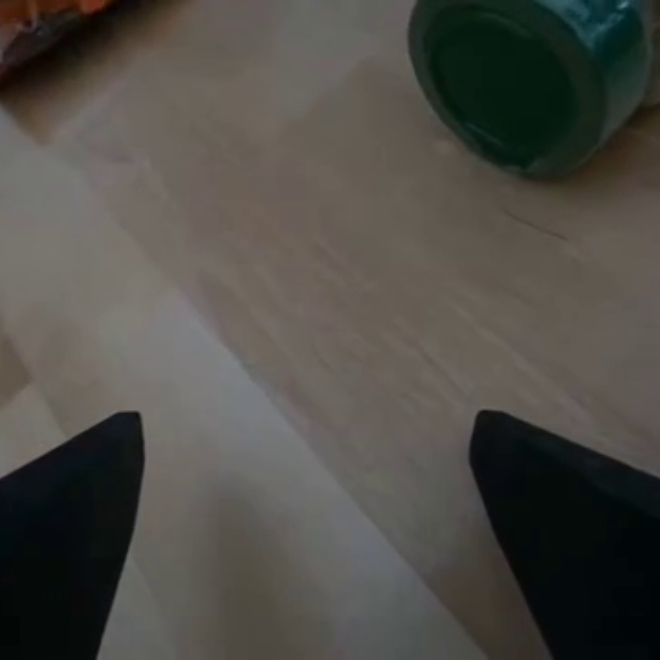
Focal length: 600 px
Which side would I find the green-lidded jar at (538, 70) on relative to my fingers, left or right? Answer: Hmm, right.
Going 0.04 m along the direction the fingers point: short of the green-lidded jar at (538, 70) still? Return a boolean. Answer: false
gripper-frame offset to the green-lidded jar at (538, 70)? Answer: The gripper should go 0.041 m to the right, 0.063 m up and 0.021 m forward.
